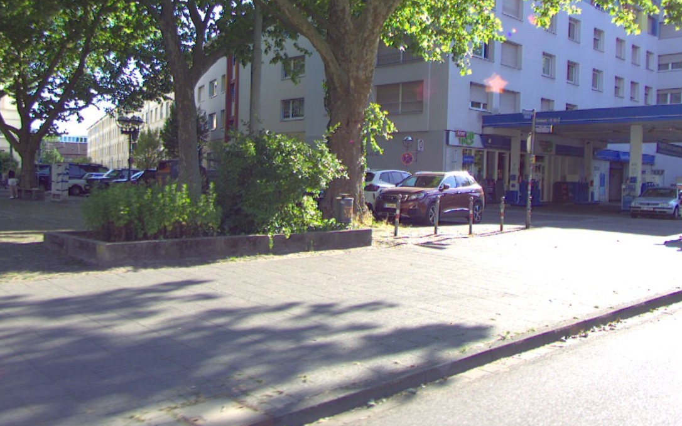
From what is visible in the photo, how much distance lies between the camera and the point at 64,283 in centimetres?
697

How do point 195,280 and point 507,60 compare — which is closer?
point 195,280

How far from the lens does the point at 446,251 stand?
11.8m

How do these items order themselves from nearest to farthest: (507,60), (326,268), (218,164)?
(326,268) < (218,164) < (507,60)

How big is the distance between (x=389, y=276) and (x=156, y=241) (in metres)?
3.37

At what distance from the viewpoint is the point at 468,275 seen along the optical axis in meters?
9.31

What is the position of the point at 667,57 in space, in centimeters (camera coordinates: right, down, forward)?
(2722, -1268, 5568)

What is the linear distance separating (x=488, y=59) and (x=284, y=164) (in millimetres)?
27177

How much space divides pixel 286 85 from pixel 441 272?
3513cm

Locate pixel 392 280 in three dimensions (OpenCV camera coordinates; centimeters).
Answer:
(67, 87, 851)

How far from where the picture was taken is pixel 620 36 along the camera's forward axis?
49.3 metres

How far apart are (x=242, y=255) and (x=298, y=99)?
1328 inches

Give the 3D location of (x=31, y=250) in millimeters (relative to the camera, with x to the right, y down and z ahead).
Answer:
(-4653, 550, 8942)

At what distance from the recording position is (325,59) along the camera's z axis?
49.9 ft

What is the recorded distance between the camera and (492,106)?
120 ft

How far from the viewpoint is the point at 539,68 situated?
40.0 meters

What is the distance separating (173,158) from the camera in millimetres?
23179

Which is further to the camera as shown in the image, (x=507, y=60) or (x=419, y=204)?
(x=507, y=60)

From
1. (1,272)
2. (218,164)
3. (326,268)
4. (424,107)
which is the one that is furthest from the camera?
(424,107)

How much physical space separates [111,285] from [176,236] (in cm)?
237

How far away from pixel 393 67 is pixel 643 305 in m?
28.2

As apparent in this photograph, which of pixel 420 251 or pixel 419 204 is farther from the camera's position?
pixel 419 204

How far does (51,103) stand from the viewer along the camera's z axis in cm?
3295
